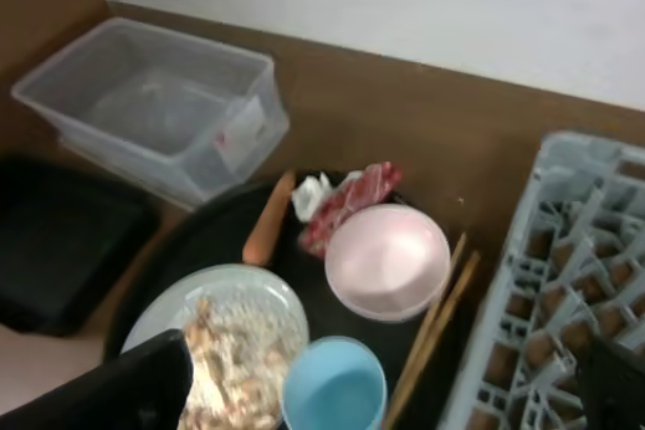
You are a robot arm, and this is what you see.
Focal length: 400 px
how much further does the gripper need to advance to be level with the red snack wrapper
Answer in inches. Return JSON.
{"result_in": 13.6}
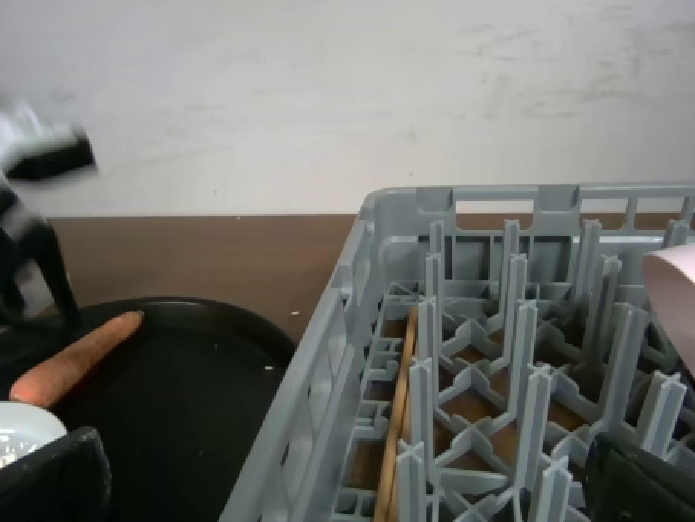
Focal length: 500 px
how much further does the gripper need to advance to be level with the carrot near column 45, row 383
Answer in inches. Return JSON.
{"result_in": 8.6}
